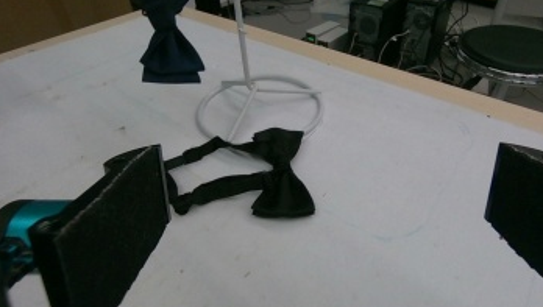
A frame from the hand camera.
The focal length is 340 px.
Depth of the spot at (386, 170) from the viewer?
a: 0.92m
b: 0.52m
c: 0.29m
d: 1.65m
c

How far is the spot at (275, 303) from me, looking through this camera?
a: 0.21m
b: 0.34m
a

Is the spot at (528, 120) less than 0.49m from the camera?
a: No
b: Yes
b

Is the spot at (362, 100) more distant from the camera than 0.8m?
a: No
b: Yes
a

